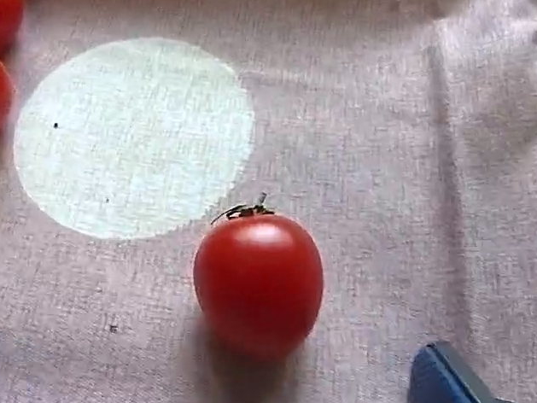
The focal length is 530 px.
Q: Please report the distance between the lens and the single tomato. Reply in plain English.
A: The distance between the lens and the single tomato is 10.0 cm.
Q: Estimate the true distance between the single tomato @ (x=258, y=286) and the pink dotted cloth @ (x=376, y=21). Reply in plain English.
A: Between the single tomato and the pink dotted cloth, the distance is 10.4 cm.
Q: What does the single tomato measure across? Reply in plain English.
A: A grasp on the single tomato requires a jaw opening of about 2.8 cm.
